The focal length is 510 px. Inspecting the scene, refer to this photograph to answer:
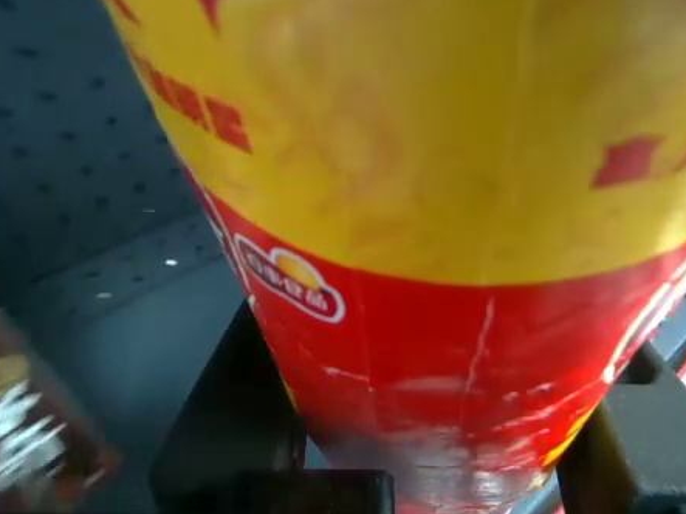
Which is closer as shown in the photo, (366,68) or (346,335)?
(366,68)

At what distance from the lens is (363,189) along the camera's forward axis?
0.136ft

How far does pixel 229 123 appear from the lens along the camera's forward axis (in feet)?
0.137

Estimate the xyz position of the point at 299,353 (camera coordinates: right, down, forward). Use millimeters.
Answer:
(-5, 12, 64)

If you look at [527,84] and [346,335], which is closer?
[527,84]

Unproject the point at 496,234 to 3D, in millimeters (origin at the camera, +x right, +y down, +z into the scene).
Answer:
(13, -2, 41)

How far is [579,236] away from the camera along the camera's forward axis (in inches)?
1.61

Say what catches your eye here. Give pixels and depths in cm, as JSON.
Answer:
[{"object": "can", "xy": [471, 155], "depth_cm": 3.7}]

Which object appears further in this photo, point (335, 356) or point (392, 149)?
point (335, 356)

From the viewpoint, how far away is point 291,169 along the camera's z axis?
4.2 centimetres

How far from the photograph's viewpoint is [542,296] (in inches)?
1.81

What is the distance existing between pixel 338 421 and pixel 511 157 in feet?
0.163

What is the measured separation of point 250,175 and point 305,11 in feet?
0.051

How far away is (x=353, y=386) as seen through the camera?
64 millimetres

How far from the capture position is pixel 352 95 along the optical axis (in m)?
0.036

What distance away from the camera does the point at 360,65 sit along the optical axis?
0.113 feet

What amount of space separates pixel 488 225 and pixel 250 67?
0.072 feet
